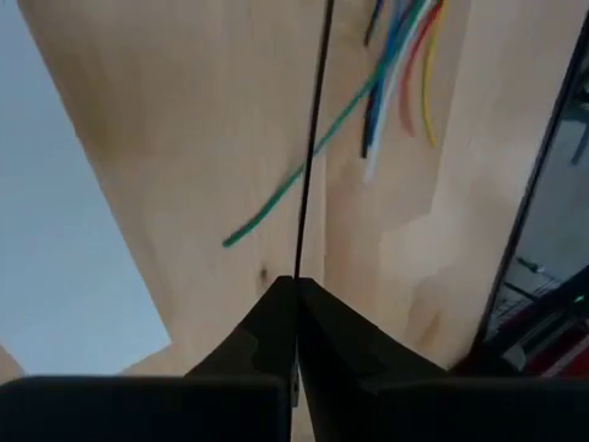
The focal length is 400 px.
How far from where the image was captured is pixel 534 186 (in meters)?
0.336

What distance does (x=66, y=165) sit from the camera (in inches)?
4.55

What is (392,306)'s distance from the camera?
281mm

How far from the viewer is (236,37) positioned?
0.137m

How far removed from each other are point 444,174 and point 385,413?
0.222 m

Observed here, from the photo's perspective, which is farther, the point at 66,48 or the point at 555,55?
the point at 555,55

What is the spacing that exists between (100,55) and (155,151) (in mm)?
35

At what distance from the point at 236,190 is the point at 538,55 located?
215mm

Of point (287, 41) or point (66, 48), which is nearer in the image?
point (66, 48)

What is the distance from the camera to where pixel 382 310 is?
0.275 metres

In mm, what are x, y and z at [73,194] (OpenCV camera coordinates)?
(-70, -8, 120)

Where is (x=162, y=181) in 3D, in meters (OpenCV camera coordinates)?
(-0.048, -0.015, 0.142)

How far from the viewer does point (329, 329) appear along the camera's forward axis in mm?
75

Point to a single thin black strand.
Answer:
(312, 135)

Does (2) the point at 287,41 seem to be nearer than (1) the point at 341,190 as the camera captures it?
Yes

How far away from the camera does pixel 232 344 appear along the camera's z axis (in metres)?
0.067

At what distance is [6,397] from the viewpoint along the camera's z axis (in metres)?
0.033

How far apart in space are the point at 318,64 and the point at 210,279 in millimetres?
101
